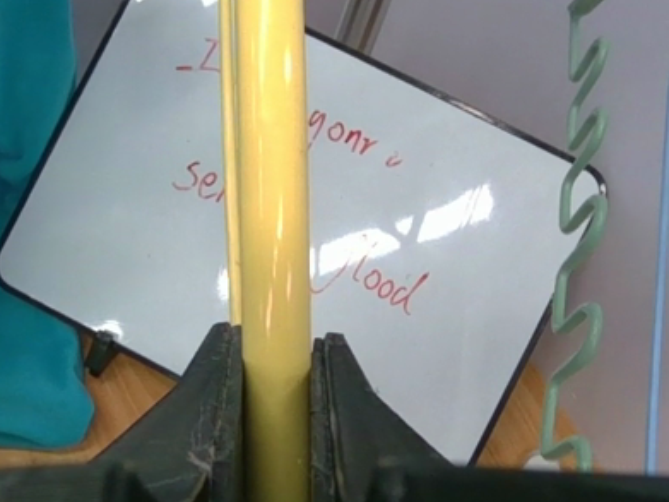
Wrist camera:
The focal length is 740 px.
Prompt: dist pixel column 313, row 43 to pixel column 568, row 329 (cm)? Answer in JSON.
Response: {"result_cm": 33.2}

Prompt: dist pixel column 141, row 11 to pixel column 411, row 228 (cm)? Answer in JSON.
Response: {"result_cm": 28.2}

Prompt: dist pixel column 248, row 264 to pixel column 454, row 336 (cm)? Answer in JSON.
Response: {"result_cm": 48.7}

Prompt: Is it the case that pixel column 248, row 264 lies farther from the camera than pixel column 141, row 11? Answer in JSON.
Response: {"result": false}

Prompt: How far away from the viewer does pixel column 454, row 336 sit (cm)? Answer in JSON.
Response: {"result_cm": 58.4}

